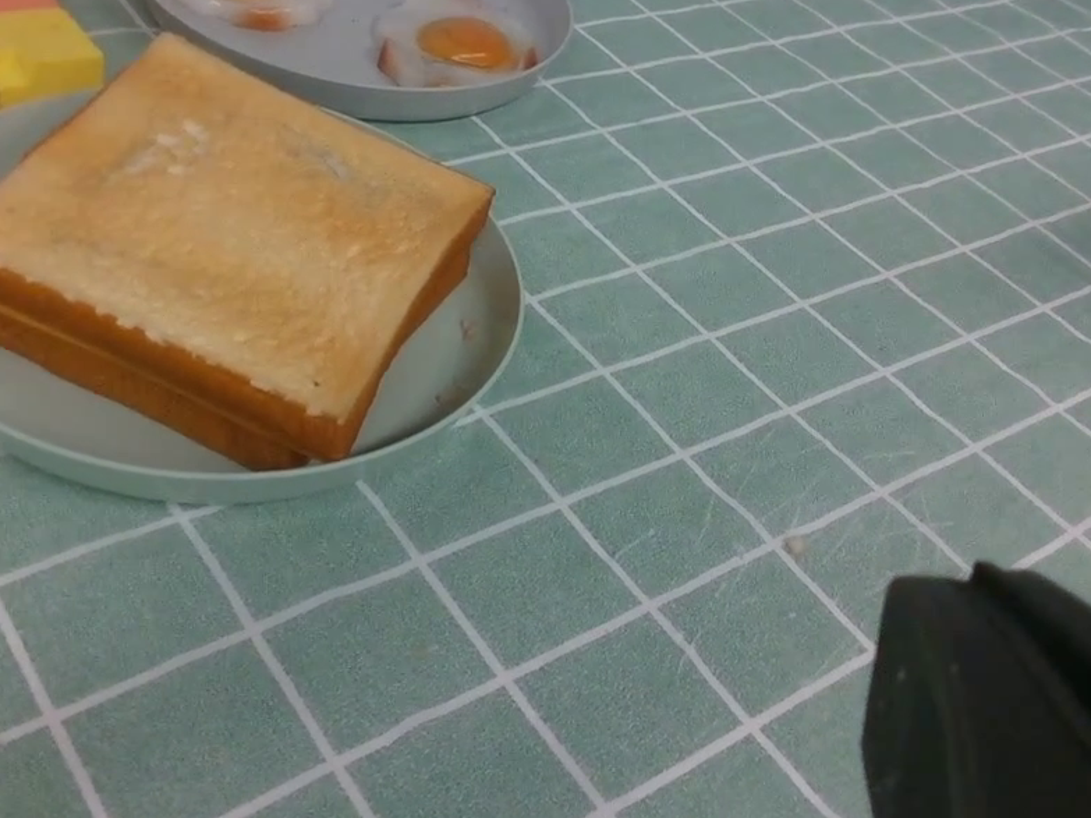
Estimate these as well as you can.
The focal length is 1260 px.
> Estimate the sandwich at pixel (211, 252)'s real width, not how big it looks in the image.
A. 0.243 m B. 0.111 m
B
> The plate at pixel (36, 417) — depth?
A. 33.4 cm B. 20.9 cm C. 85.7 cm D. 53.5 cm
A
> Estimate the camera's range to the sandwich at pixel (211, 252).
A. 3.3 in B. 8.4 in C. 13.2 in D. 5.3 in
C
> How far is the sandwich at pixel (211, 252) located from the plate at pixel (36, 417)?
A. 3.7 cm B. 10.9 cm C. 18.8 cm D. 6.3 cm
D
